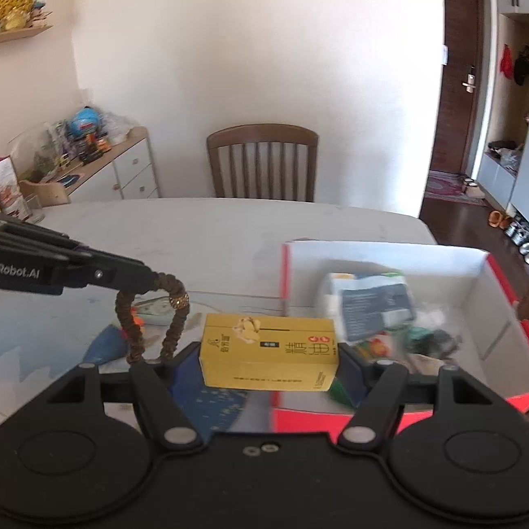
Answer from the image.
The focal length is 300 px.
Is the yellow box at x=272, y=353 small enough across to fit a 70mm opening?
Yes.
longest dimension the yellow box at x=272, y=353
Approx. 59mm.
